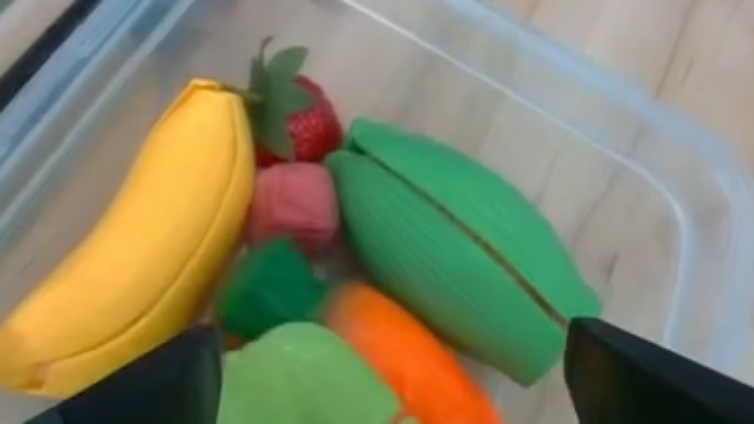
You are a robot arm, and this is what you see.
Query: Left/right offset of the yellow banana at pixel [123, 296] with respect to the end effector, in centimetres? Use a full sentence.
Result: The lateral shift required before the jaws line up with the yellow banana is 6.0 centimetres to the left.
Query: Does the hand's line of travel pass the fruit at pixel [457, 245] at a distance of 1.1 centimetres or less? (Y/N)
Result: N
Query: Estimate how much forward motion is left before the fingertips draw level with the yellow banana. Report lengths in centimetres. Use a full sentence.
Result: Looking down the gripper's axis, the fingertips are behind the yellow banana by 4.9 centimetres.
